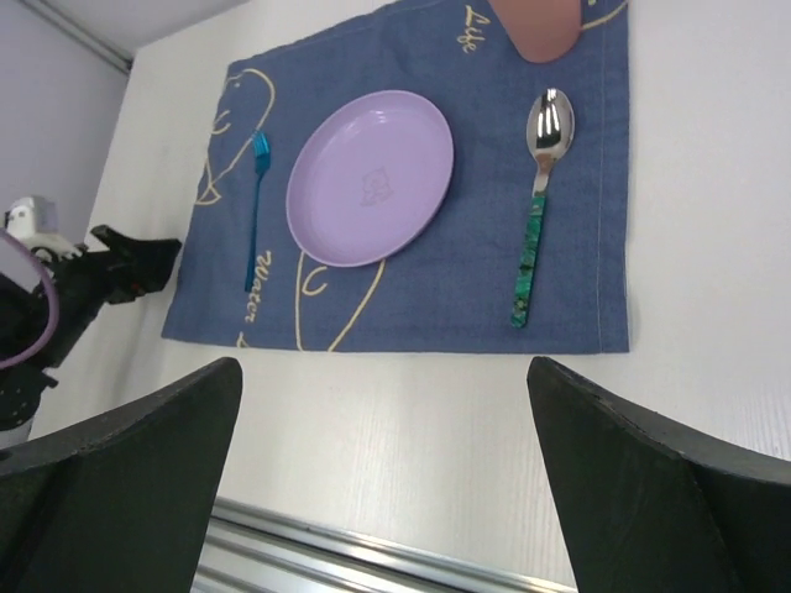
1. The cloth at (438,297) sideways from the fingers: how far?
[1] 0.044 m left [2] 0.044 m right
[2]
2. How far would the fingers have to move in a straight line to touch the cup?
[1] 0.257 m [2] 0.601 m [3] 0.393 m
[3]
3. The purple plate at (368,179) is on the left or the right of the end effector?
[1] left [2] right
[1]
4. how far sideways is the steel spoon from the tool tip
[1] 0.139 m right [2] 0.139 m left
[1]
